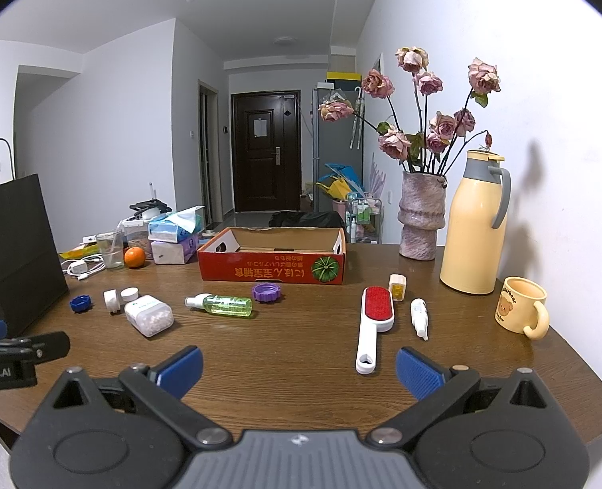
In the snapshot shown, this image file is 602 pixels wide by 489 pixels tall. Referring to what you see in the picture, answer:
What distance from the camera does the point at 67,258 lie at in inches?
32.43

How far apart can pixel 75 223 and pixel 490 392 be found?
417.0cm

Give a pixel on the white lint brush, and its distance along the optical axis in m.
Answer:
(374, 326), 0.453 m

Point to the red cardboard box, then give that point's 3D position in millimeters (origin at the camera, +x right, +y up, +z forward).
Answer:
[272,254], at (-61, -22, 642)

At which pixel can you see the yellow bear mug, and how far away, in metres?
[522,310], 0.423 metres

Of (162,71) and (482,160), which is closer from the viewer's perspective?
(482,160)

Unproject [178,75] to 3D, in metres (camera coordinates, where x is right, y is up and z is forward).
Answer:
(-1.354, 1.941, 2.738)

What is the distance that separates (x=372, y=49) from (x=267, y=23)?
59.13 inches

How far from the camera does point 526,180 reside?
615 millimetres

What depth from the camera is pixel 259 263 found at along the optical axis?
652mm

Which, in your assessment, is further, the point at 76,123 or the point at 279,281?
the point at 76,123

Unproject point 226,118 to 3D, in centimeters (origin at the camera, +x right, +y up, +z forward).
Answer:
(-126.3, 219.4, 467.8)

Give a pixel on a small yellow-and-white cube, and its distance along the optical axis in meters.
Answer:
(398, 286), 0.565 meters

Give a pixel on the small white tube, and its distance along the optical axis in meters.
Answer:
(419, 313), 0.481 meters

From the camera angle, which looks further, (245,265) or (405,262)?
(405,262)

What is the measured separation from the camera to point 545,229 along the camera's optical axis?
549mm

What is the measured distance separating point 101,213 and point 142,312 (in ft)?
10.926

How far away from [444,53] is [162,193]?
288.7 cm

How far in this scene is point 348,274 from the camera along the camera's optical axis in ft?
2.339

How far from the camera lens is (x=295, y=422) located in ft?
0.980

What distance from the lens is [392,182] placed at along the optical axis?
2081 millimetres

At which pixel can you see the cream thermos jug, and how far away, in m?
(476, 230), 0.559 m

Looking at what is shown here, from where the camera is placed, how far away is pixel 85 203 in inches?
115.48
